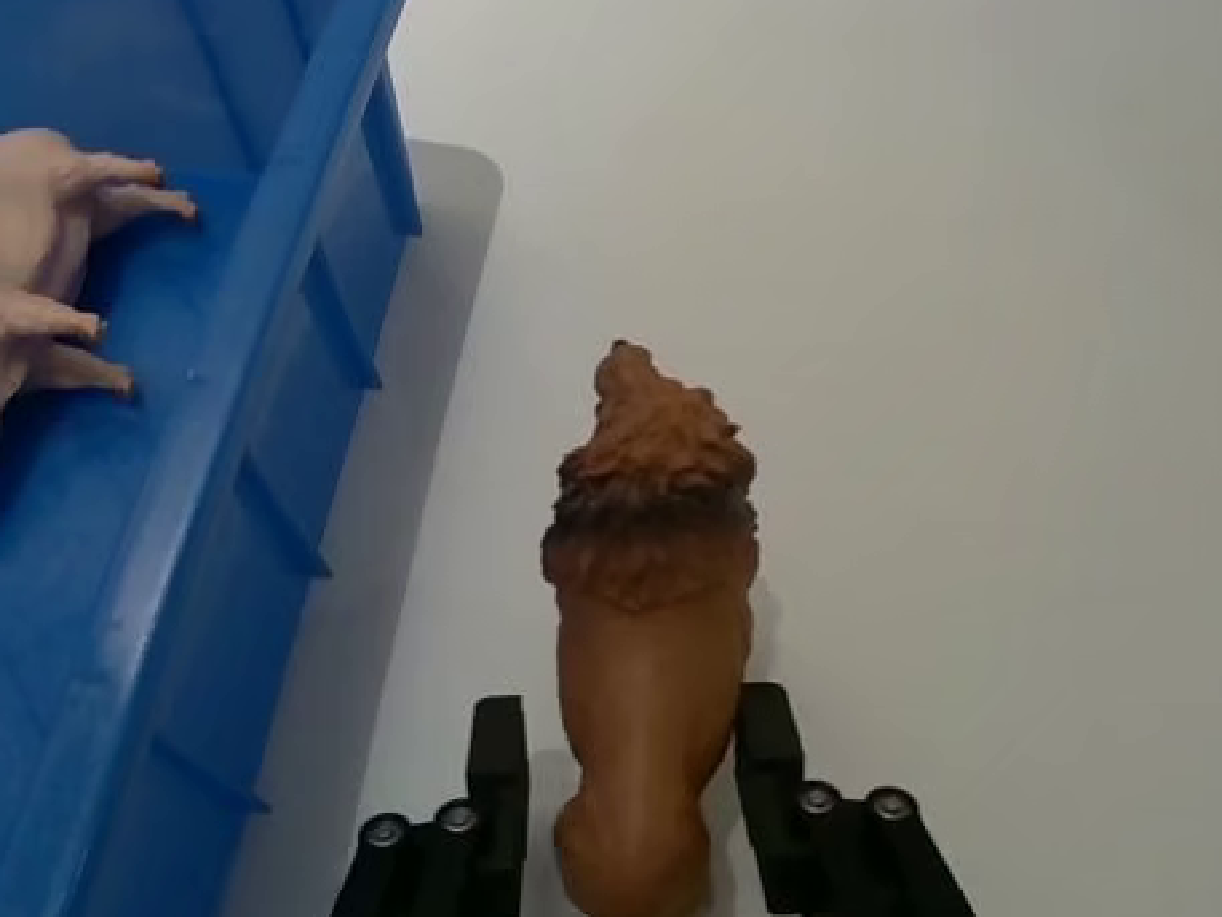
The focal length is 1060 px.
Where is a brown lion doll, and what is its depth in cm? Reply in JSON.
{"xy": [651, 626], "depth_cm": 15.5}
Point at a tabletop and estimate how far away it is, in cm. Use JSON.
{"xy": [1033, 223], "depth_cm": 26.2}
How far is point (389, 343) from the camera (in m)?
0.245
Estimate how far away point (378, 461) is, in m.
0.229
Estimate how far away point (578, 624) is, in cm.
16.2
